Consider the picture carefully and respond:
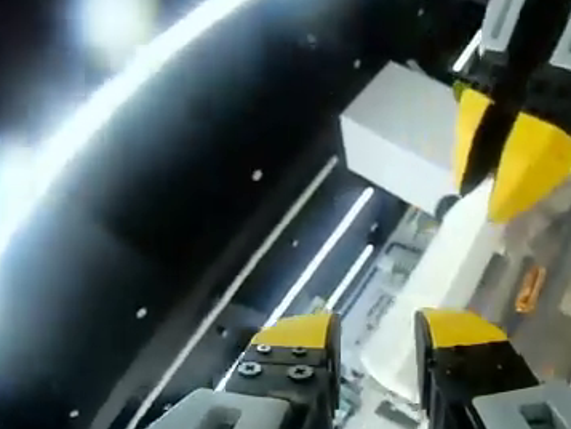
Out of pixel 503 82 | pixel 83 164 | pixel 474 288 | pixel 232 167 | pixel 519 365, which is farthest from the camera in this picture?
pixel 232 167

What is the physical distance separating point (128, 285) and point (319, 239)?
259.1 centimetres

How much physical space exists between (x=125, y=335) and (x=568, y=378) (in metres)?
3.270

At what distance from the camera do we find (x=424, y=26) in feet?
11.251

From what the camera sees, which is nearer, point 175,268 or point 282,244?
point 175,268

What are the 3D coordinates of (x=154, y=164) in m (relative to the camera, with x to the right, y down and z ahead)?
(-0.972, -0.320, 2.343)

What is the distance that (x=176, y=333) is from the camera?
3.316m

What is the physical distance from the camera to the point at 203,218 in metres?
2.936

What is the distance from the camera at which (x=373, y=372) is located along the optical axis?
295 mm

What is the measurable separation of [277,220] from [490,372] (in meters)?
3.630

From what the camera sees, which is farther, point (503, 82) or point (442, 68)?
point (442, 68)

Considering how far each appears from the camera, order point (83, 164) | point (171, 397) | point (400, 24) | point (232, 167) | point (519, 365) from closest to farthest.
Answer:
point (519, 365) < point (83, 164) < point (232, 167) < point (400, 24) < point (171, 397)

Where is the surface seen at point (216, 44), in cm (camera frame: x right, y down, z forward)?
(-54.7, -116.3, 217.9)

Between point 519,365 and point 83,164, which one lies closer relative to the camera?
point 519,365

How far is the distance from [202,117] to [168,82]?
1.353 feet

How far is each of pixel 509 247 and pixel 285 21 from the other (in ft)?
8.948

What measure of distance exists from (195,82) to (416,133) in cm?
211.1

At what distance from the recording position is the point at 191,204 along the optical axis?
9.057 feet

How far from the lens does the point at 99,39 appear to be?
156.9 centimetres

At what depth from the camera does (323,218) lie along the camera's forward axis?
4327 mm

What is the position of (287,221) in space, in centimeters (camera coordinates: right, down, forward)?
(1.6, 8.0, 379.6)

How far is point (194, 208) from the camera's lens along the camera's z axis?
2.813m

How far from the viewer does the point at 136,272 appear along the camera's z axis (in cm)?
263.2
